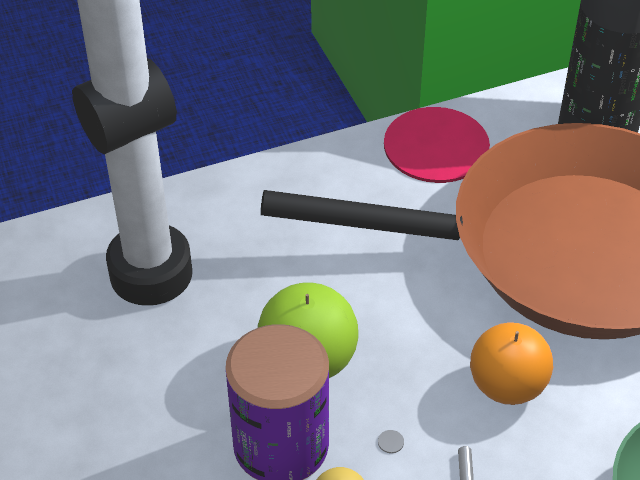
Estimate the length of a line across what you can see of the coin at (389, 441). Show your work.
Actual size ≈ 1.9 cm
Opposite edges: (378, 441), (403, 441)
Apparent size = 403 - 378 = 25 px
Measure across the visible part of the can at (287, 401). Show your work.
Actual size ≈ 7.1 cm
Opposite edges: (229, 401), (328, 401)
Apparent size = 328 - 229 = 99 px
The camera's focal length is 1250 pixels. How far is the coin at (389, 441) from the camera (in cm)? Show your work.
Depth = focal length · actual size / apparent size = 1250 · 1.9 / 25 = 95.0 cm
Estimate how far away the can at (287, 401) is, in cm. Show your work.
Depth = focal length · actual size / apparent size = 1250 · 7.1 / 99 = 89.6 cm
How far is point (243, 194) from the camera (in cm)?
115.3
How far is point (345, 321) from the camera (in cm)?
97.4
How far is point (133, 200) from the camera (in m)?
0.986
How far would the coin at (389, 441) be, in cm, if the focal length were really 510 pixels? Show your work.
Depth = focal length · actual size / apparent size = 510 · 1.9 / 25 = 38.8 cm
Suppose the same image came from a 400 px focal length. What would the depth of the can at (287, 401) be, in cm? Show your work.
Depth = focal length · actual size / apparent size = 400 · 7.1 / 99 = 28.7 cm
